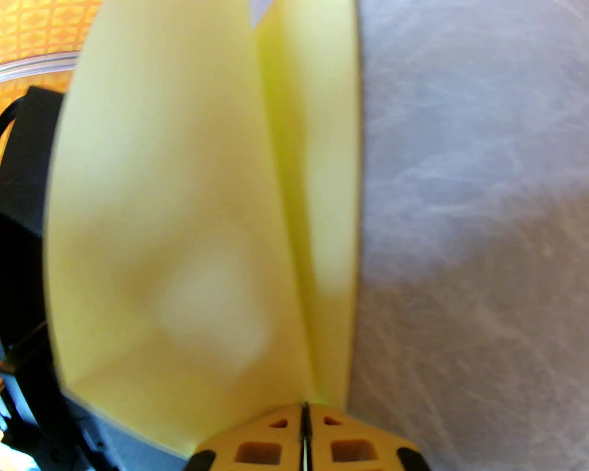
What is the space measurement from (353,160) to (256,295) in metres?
0.040

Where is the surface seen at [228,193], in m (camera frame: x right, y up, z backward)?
(-0.016, 0.014, -0.071)

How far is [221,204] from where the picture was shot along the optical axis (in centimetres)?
7.0

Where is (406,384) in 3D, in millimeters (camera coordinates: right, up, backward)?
(28, -34, -71)

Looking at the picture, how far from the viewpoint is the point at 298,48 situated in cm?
6.7

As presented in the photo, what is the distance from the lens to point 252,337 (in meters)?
0.076

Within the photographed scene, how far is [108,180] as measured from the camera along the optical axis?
57 mm

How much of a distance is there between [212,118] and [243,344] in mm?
57

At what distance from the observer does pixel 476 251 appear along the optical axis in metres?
0.054

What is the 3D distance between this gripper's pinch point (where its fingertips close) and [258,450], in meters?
0.027

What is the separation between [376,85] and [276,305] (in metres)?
0.060

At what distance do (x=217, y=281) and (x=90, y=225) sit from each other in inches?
1.30

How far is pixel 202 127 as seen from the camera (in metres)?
0.067

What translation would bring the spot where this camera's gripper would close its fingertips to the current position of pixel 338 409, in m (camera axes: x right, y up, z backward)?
(0.010, 0.001, 0.004)

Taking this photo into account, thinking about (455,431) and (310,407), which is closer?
(455,431)

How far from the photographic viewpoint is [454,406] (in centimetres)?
6.1

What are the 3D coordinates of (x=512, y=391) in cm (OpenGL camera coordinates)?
(4.8, -3.1, -5.0)

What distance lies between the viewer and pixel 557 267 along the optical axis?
4.1 centimetres

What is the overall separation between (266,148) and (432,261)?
0.049 meters

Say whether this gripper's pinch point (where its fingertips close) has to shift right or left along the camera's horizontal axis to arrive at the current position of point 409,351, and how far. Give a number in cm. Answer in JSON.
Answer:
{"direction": "right", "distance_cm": 2.5}

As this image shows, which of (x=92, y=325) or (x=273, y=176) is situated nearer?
(x=92, y=325)

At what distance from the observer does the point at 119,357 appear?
60 millimetres

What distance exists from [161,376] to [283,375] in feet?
0.110
